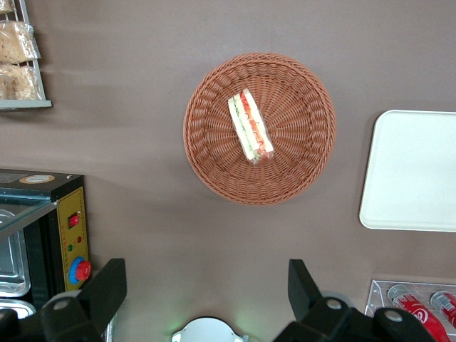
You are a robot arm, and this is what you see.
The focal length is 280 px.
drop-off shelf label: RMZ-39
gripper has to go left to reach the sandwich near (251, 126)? No
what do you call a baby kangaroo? a baby kangaroo is called a joey.
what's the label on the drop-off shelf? RMZ-39
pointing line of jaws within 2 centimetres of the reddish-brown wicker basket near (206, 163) No
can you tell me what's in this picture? a robot gripper is over a grayish surface with a wrapped sandwich in a round woven basket, a white tray, a black and yellow oven-like appliance, some red cans and a rack of packaged food.
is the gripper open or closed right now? it's open, with a wide gap between the two black fingers.
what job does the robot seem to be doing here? moving packaged food around
